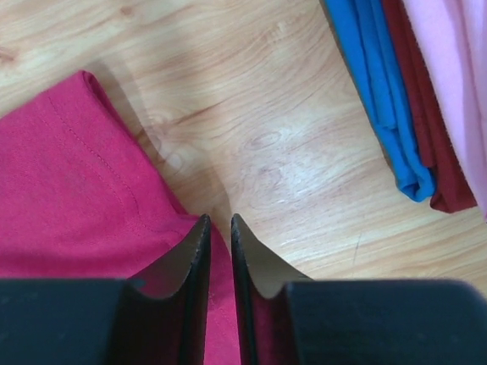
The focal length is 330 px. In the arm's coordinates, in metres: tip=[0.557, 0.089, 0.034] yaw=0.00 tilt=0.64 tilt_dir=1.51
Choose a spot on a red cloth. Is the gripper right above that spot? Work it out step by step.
Red cloth: at (62, 199)
Spot straight below the gripper: (220, 219)
Gap right in the picture ~ -0.071 m
Gap up in the picture ~ 0.013 m
Picture right, in the arm's axes = (cos(yaw), sin(yaw)) = (cos(0.00), sin(0.00)) = (1.000, 0.000)
Picture up, in the arm's axes = (-sin(yaw), cos(yaw)) = (0.000, 1.000)
Move = gap right * picture right + gap up * picture up = -0.071 * (1.000, 0.000) + 0.013 * (0.000, 1.000) = (-0.071, 0.013) m
Goal = tip + move = (0.557, 0.089) + (-0.071, 0.013) = (0.486, 0.102) m
Length of the move = sqrt((-0.071)**2 + 0.013**2) = 0.072 m
Lined up (within 0.02 m)? 0.072 >= 0.02, so no
